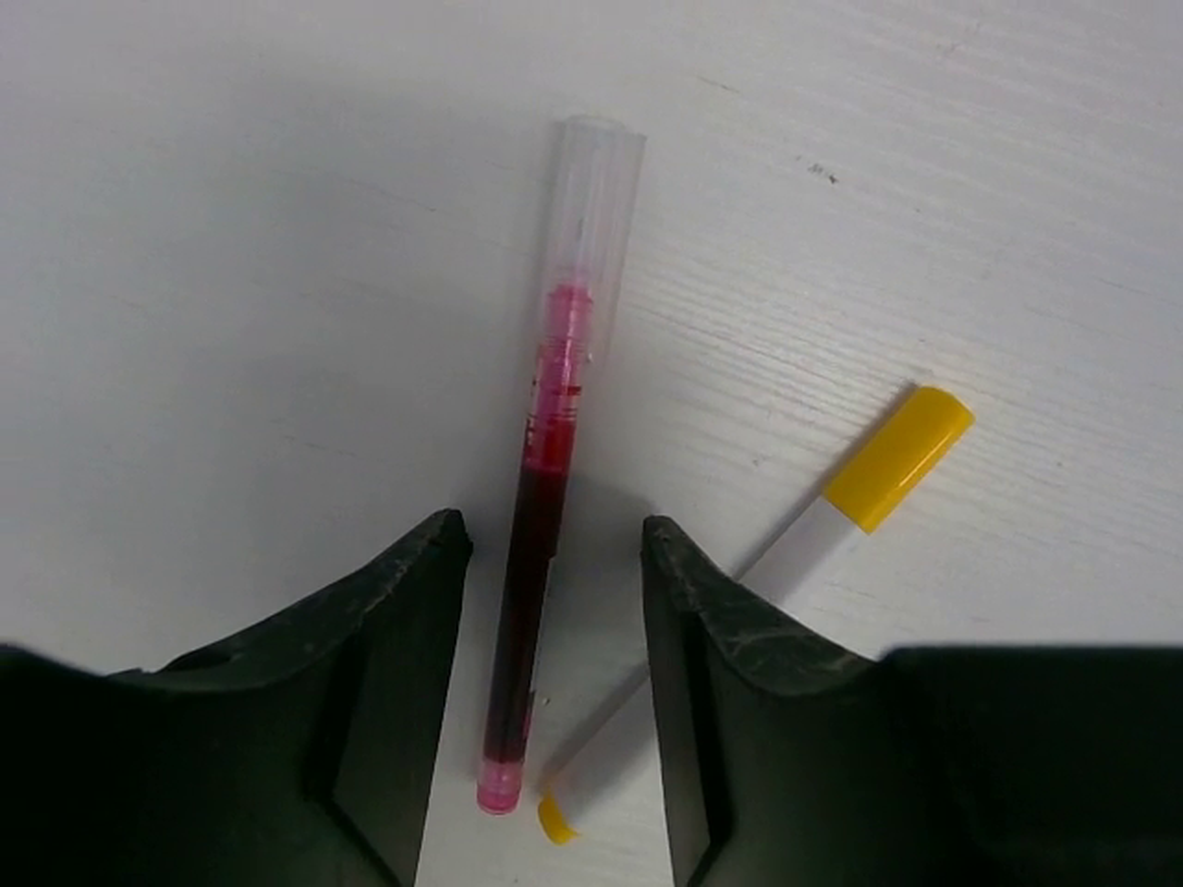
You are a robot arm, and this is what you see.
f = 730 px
In the real world, how long is the yellow cap seen at (930,420)? No need to be exact. Tell me briefly.
About 3 centimeters.
What distance is the pen seen at (601,152) from the camera at? No need to be exact. Answer in a sentence.
I'd say 13 centimeters.
distance from camera to the yellow cap seen at (930,420)? No need to be exact. Tell me briefly.
Close to 14 centimeters.
Distance between the pen seen at (601,152) and the yellow cap seen at (930,420) please
No need to be exact. Tell me briefly.
Approximately 8 centimeters.
